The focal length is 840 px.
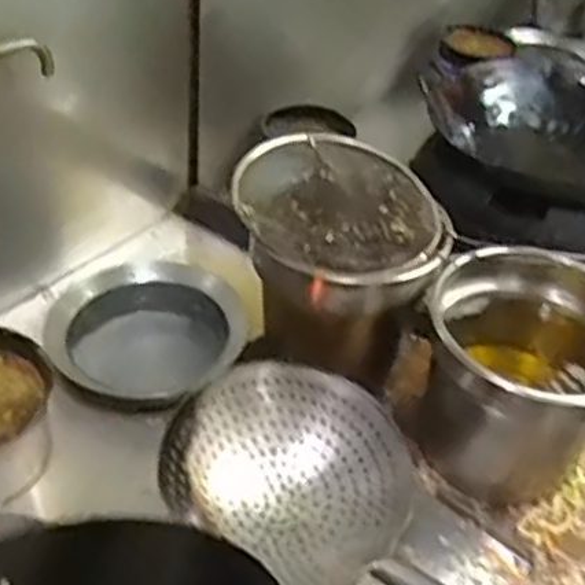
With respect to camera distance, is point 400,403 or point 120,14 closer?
point 400,403

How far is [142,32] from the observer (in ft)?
4.026

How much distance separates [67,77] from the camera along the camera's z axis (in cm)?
131.2

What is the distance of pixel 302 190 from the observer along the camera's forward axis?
40.36 inches

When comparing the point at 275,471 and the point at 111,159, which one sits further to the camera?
the point at 111,159

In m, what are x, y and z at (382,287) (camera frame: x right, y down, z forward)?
(0.096, -0.005, 0.901)

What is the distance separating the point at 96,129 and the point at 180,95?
0.171 meters

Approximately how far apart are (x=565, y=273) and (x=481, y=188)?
1.063 feet

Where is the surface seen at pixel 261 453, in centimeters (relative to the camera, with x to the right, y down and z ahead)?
(-3.3, 17.3, 92.0)

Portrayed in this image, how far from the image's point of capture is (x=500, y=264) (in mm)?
966

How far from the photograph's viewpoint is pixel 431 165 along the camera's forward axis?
1269 mm

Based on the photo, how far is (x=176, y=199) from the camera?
135.3cm

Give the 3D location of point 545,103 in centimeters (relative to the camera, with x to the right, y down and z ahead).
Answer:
(45.3, -33.7, 147.2)

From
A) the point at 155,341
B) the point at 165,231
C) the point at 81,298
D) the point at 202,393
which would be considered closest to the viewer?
the point at 202,393

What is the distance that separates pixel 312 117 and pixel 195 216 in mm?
251

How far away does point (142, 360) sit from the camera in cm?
115.4

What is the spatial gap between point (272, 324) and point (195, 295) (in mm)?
164

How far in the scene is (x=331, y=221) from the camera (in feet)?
3.250

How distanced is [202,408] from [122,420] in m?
0.154

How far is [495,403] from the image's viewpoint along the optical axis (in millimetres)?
820

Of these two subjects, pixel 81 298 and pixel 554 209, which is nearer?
pixel 81 298

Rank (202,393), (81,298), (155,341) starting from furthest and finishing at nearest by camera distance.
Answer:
(155,341)
(81,298)
(202,393)

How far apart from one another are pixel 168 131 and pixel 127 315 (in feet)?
1.180
